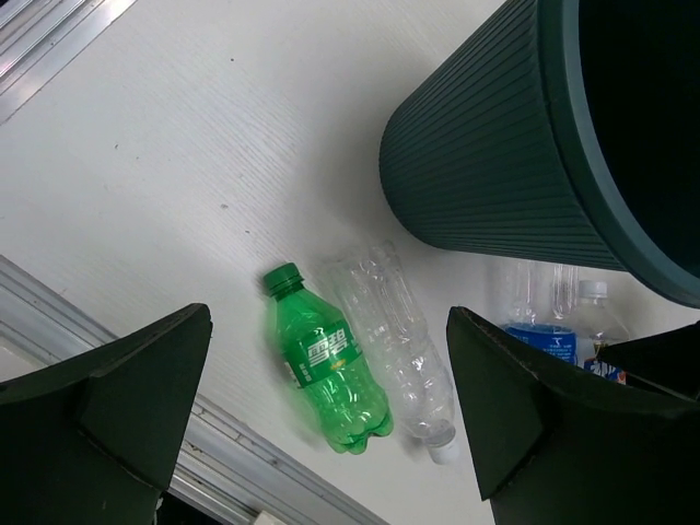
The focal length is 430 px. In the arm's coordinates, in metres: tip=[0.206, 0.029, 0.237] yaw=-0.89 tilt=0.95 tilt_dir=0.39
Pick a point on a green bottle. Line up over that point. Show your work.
Green bottle: at (326, 363)
Going straight down, the gripper lands at: (239, 289)
Offset right in the picture: about 0.059 m
Offset up in the picture: about -0.056 m
Picture right, in the arm's axes = (cos(yaw), sin(yaw)) = (cos(-0.89), sin(-0.89)) = (0.629, -0.777)
Picture up, in the arm's axes = (-sin(yaw), cos(yaw)) = (0.777, 0.629)
Move = offset right * picture right + offset up * picture up = 0.059 * (0.629, -0.777) + (-0.056) * (0.777, 0.629) = (-0.006, -0.081) m
New position = tip + move = (0.206, 0.029) + (-0.006, -0.081) = (0.200, -0.052) m
Length of the move = sqrt((-0.006)^2 + (-0.081)^2) = 0.081 m
Lined up before the move (within 0.02 m)? 0.081 >= 0.02, so no
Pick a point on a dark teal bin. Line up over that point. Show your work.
Dark teal bin: at (548, 144)
Going straight down, the gripper lands at: (239, 289)
Offset right in the picture: about 0.101 m
Offset up in the picture: about 0.070 m
Picture right, in the arm's axes = (cos(yaw), sin(yaw)) = (cos(-0.89), sin(-0.89)) = (0.629, -0.777)
Picture up, in the arm's axes = (-sin(yaw), cos(yaw)) = (0.777, 0.629)
Move = offset right * picture right + offset up * picture up = 0.101 * (0.629, -0.777) + 0.070 * (0.777, 0.629) = (0.118, -0.034) m
New position = tip + move = (0.206, 0.029) + (0.118, -0.034) = (0.324, -0.005) m
Length of the move = sqrt(0.118^2 + (-0.034)^2) = 0.123 m
Lined up before the move (within 0.02 m)? 0.123 >= 0.02, so no
